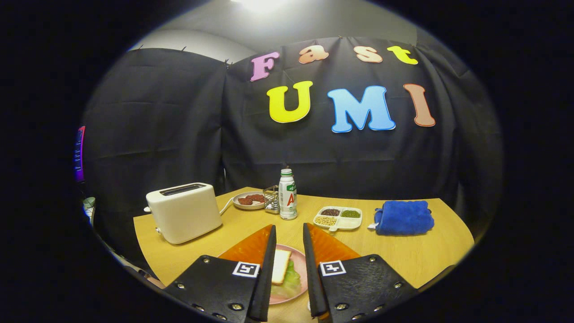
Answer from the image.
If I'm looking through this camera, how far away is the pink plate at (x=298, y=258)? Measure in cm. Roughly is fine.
approximately 26 cm
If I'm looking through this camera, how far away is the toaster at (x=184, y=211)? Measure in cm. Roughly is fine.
approximately 30 cm
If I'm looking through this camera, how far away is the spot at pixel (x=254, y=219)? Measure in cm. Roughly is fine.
approximately 50 cm
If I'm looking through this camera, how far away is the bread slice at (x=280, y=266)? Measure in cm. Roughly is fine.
approximately 22 cm
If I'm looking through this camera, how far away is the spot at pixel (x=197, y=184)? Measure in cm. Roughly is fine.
approximately 42 cm
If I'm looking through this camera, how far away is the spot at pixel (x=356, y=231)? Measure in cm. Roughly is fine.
approximately 37 cm
